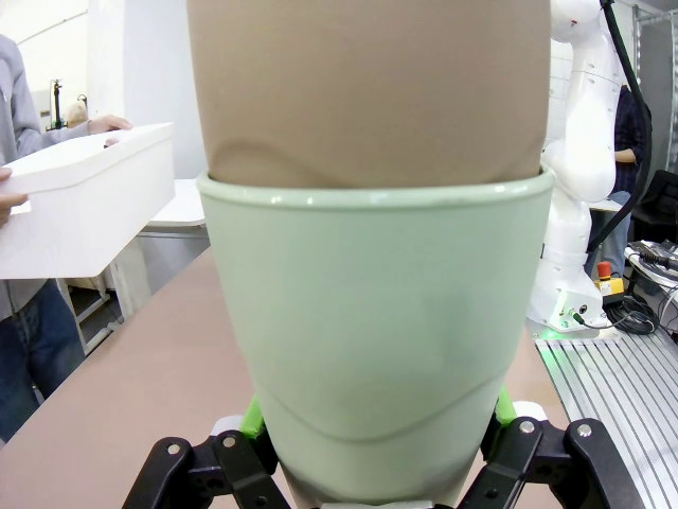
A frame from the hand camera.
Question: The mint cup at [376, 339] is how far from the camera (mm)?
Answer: 65 millimeters

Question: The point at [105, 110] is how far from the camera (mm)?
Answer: 1659 millimeters

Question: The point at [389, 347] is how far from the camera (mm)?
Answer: 66 millimeters

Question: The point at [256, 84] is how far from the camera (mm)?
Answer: 54 millimeters

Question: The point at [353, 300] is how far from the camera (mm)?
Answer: 62 millimeters

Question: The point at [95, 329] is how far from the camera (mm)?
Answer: 2074 millimeters

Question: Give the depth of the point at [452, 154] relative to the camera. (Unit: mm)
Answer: 55 millimeters

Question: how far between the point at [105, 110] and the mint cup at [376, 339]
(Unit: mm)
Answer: 2178 millimeters

